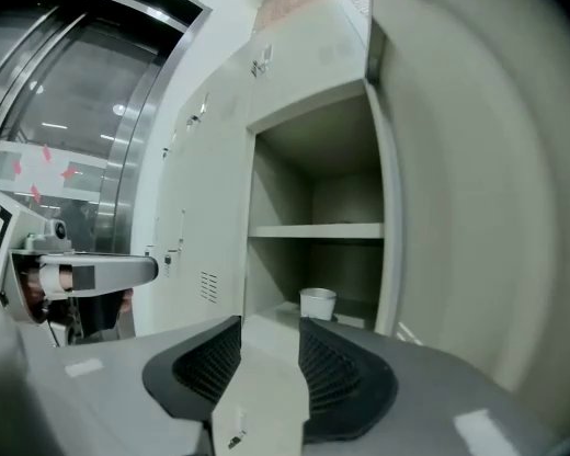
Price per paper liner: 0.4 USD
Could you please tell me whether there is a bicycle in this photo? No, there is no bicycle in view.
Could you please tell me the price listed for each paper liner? The listed price is 0.4 USD per paper liner.
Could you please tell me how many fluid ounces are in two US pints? There are 32 US fluid ounces in two US pints.
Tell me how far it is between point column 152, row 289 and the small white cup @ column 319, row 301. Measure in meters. 0.748
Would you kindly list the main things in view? Gripper jaws, cup, shelf, lockers, glass panel
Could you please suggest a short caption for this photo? Gripper facing an open locker
